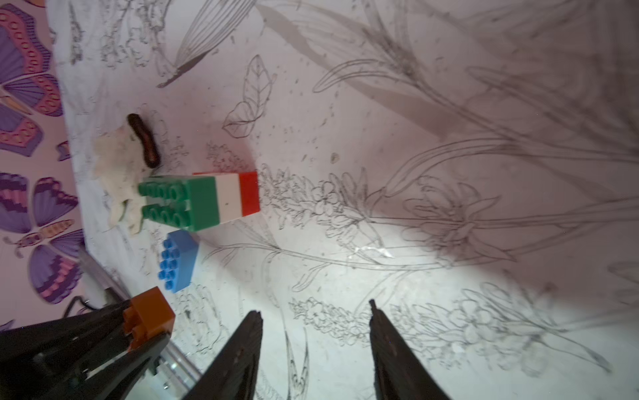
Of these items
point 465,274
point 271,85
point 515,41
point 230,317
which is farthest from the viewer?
point 230,317

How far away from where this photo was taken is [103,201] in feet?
1.330

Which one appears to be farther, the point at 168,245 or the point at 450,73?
the point at 168,245

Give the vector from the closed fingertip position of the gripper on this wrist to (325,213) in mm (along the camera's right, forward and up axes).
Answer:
(7, 59, 39)

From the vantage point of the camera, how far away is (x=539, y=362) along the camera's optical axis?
0.341 ft

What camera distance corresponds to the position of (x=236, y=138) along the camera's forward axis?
0.191 m

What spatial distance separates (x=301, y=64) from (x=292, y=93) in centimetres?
1.8

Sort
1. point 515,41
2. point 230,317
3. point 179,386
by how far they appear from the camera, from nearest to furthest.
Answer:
point 515,41
point 230,317
point 179,386

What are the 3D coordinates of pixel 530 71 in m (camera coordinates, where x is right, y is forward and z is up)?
(0.088, 0.091, 0.047)

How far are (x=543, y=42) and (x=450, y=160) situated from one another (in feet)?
0.168

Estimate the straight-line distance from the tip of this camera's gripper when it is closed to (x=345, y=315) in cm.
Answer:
7.2

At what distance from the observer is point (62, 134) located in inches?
19.63

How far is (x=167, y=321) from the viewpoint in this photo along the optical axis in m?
0.174

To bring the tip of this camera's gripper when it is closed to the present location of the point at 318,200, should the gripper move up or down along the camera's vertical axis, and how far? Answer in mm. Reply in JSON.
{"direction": "up", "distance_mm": 48}

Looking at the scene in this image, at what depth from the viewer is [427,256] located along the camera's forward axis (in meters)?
0.123

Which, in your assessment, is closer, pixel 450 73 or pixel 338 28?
pixel 450 73

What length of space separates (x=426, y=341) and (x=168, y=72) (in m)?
0.306

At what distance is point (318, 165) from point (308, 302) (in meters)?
0.100

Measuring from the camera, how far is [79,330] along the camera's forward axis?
156 mm

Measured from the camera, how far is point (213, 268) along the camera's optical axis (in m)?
0.241

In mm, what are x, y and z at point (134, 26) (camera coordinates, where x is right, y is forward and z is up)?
(-201, 251, 176)

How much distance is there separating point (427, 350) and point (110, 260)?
555 millimetres

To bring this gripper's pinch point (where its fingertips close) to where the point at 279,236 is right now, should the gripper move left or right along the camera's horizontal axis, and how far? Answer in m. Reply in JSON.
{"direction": "left", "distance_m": 0.028}

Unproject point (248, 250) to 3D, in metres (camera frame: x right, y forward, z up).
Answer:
(-0.060, 0.205, -0.046)

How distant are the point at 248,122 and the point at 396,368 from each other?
17.1 cm

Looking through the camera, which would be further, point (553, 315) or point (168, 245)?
point (168, 245)

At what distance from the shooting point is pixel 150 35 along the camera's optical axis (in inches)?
9.34
